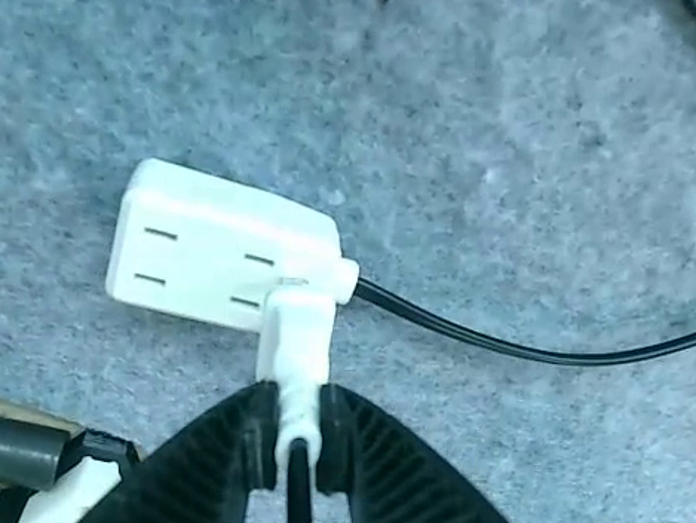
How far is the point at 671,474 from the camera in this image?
22.3 cm

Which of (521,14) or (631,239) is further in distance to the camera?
(631,239)

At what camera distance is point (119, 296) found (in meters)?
0.150

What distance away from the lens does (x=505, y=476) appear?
8.53 inches

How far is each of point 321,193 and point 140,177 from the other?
0.042 m

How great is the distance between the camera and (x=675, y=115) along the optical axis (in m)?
0.159

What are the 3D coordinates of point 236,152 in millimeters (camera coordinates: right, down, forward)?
(-25, -25, 154)

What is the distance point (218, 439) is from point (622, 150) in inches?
4.58

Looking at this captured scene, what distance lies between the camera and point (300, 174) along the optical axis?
0.158 metres

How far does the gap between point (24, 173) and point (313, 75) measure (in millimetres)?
69

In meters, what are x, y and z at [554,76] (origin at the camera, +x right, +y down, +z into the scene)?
(0.046, -0.041, 0.152)

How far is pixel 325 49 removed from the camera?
14.4 cm

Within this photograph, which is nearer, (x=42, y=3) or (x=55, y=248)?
(x=42, y=3)

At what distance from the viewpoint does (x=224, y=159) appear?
15.5 cm

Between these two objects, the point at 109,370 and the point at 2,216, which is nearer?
the point at 2,216

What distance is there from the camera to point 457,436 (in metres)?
0.206

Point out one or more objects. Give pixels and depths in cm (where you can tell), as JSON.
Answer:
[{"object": "white two-prong plug", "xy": [301, 342], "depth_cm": 13.7}, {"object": "white outlet block", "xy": [214, 256], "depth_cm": 14.7}, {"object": "black cable", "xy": [527, 354]}]

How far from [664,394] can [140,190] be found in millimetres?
163
